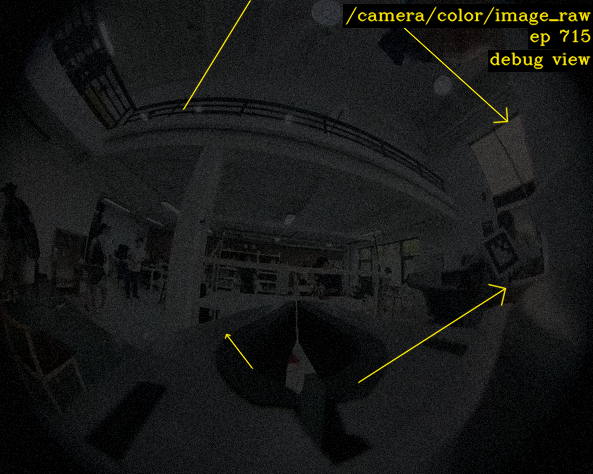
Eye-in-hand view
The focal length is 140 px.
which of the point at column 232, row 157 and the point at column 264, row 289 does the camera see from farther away The point at column 264, row 289 is more distant.
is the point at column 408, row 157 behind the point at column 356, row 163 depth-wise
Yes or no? yes
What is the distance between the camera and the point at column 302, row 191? It's about 268 cm away.
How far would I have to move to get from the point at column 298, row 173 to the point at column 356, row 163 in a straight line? Approximately 93 cm.
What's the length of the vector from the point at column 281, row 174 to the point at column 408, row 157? Close to 293 cm.
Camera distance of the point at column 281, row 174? About 222 cm from the camera.
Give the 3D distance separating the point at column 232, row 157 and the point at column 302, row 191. I'd say 149 cm.
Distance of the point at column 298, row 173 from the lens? 218 cm or so.
